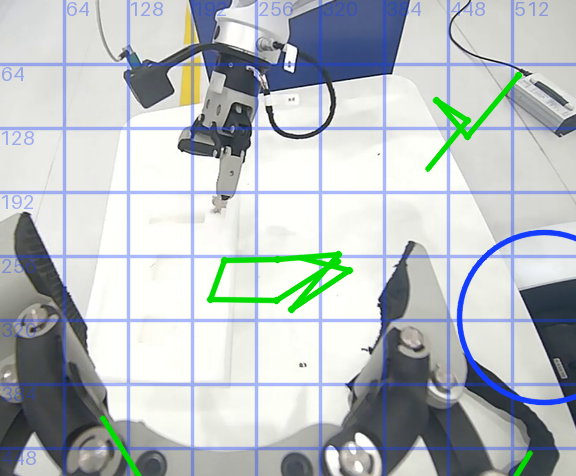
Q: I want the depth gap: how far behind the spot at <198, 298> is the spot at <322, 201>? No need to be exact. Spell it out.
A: one hundred thirteen millimetres
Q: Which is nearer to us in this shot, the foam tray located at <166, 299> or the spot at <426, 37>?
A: the foam tray located at <166, 299>
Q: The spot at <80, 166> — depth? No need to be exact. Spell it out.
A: one thousand four hundred twelve millimetres
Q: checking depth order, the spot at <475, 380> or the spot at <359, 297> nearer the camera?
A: the spot at <475, 380>
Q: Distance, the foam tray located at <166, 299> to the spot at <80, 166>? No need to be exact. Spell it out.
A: one thousand two hundred eighty-eight millimetres
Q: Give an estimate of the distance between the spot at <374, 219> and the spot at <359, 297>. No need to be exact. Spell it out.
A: one hundred twenty-eight millimetres
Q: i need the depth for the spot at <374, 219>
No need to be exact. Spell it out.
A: five hundred fifty-two millimetres
